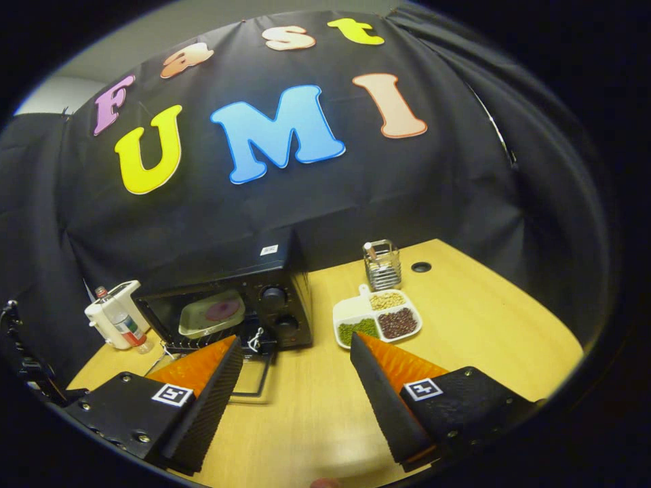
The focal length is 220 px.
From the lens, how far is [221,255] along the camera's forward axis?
1.342 feet

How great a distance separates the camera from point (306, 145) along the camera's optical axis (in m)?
0.532

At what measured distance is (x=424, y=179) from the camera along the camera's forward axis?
588 mm

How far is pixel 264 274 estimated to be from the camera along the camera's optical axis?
286mm

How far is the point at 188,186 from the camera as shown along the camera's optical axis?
53.1 centimetres

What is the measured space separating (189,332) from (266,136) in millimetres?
568

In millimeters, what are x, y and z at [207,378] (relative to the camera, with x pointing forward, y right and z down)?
(74, -54, 74)

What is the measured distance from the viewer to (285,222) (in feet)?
1.948

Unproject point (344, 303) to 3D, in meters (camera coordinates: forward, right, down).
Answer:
(0.439, 0.043, 0.141)

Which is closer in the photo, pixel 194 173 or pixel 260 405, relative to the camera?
pixel 260 405

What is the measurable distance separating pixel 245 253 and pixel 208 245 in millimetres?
300

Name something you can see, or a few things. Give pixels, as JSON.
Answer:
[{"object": "wire holder", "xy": [382, 264]}, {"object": "food tray", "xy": [213, 313]}]

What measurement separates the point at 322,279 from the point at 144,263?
0.652 m

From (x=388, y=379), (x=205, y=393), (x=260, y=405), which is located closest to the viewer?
(x=205, y=393)

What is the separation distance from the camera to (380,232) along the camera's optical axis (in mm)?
627

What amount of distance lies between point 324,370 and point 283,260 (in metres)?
0.207

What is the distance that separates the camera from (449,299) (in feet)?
1.235

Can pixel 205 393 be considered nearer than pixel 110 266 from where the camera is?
Yes
